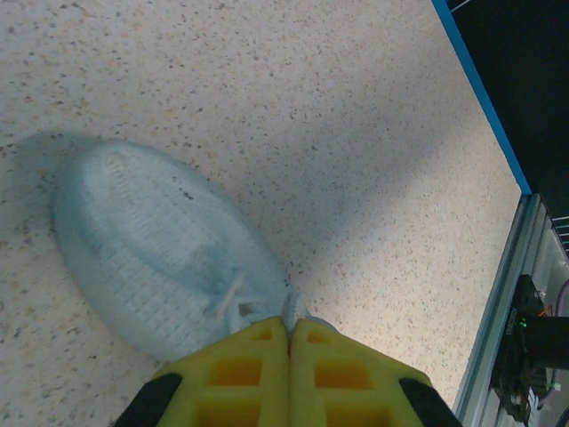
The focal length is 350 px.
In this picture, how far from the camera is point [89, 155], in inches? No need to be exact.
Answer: 6 in
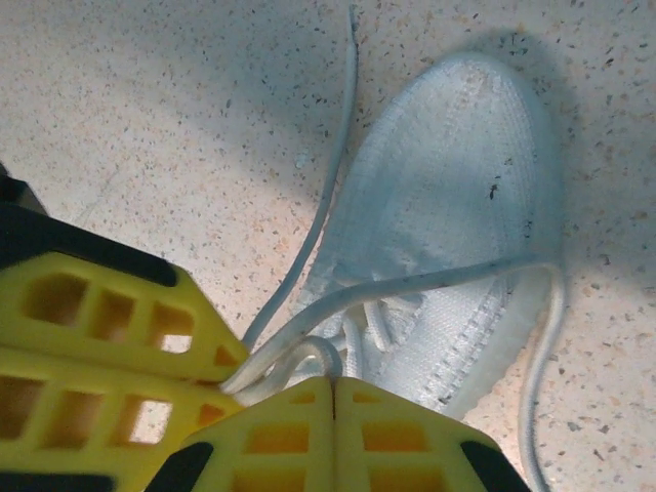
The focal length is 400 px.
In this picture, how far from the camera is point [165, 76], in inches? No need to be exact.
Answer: 10 in
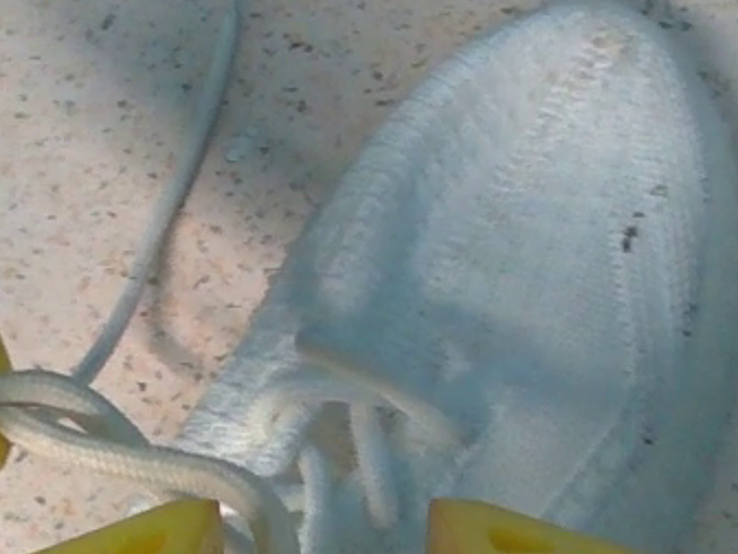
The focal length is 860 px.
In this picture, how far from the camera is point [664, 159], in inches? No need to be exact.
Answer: 7 in
